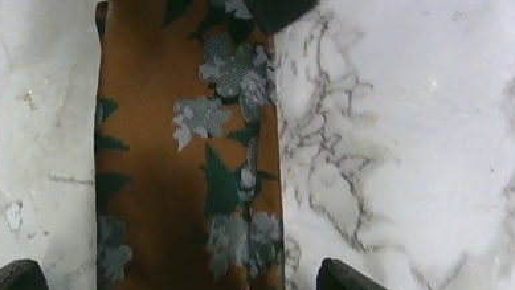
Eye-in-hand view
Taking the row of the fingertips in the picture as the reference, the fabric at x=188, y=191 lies above it.
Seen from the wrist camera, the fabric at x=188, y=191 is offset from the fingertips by 4mm right.
